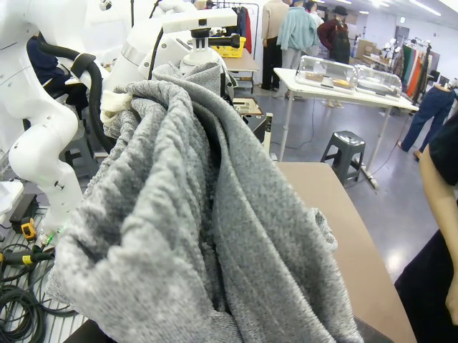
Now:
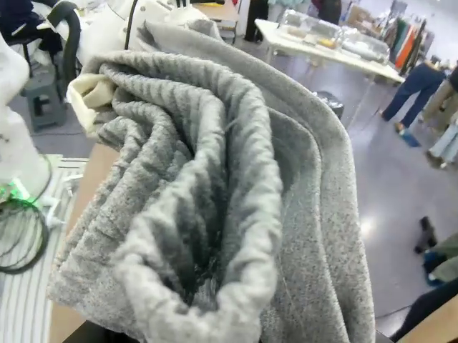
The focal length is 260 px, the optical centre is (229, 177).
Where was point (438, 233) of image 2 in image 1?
out of view
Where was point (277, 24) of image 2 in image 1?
[295, 71]
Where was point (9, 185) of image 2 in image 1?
[58, 232]
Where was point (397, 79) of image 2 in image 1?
[412, 108]
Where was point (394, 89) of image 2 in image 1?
[410, 118]
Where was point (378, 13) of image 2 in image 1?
[384, 43]
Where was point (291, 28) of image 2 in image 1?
[308, 73]
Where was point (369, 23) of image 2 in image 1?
[377, 56]
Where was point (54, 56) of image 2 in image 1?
[82, 110]
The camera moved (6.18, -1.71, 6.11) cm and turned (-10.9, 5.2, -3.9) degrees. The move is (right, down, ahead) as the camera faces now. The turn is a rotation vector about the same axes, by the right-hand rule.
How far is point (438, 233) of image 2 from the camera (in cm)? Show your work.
Same point in image 1: out of view, so can't triangulate
Estimated depth: about 172.7 cm
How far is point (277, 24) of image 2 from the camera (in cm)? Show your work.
Same point in image 1: (295, 71)
Lens distortion: too large to triangulate
Estimated depth: about 184.0 cm
